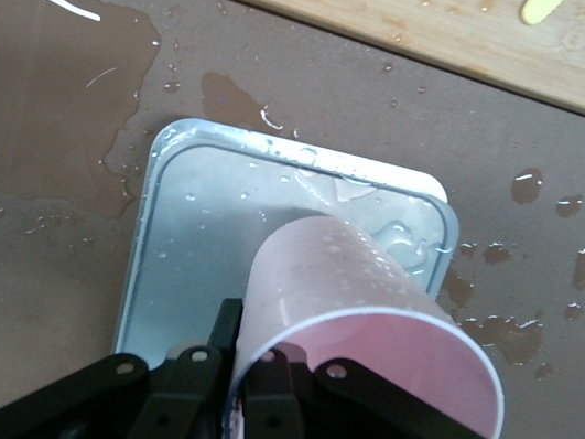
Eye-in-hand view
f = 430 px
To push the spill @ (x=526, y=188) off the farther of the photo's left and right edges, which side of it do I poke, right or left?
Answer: Right
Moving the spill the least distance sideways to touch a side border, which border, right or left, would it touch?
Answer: Right
